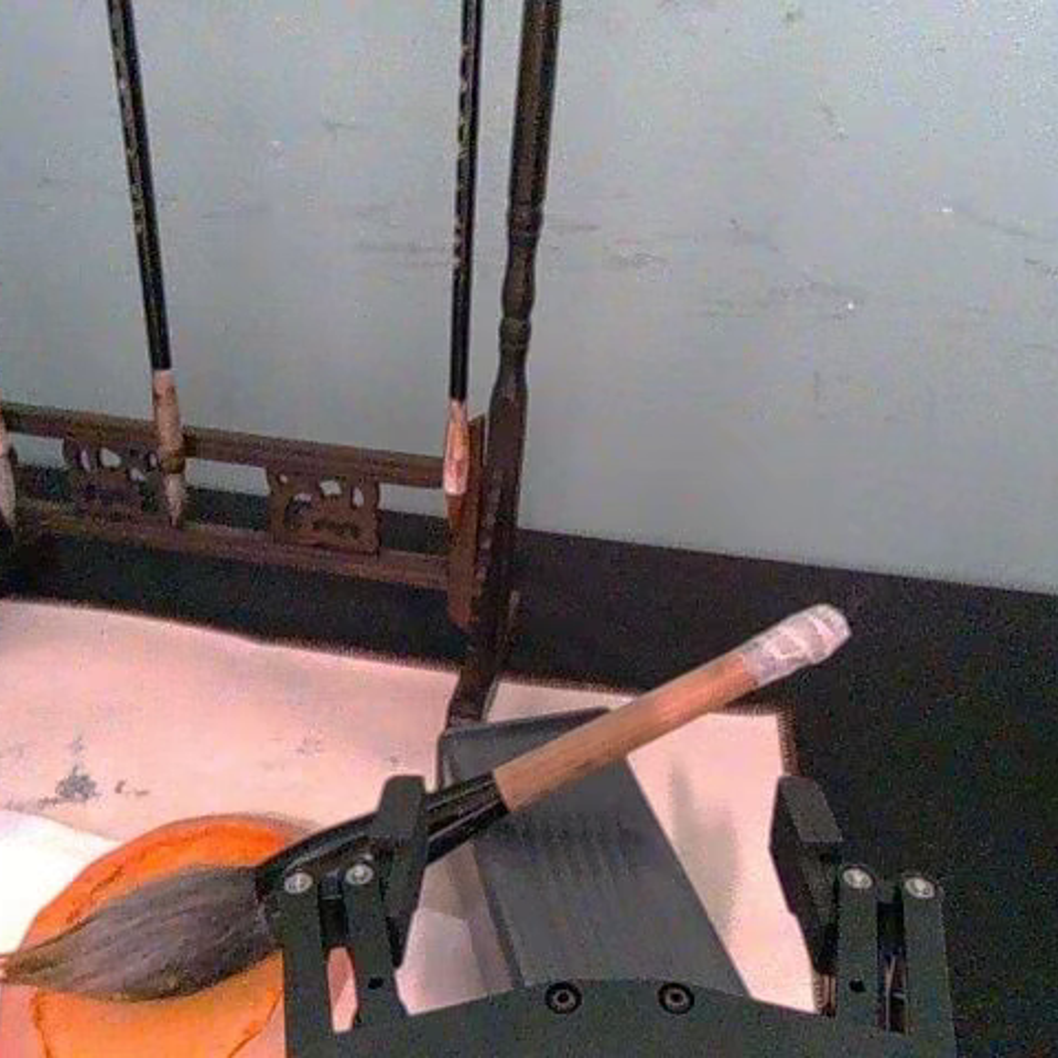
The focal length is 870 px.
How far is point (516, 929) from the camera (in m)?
0.23
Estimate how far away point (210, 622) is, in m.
0.42
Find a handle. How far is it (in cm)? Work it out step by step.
Position in the image: (814, 633)
Endpoints: (500, 792), (845, 619)
Size in pixels = sqrt((845 - 500)**2 + (792 - 619)**2) = 386 px
Physical size ~ 11.5 cm
Depth = focal length * physical size / size in pixels = 870 * 11.5 / 386 = 25.9 cm
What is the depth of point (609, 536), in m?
0.54
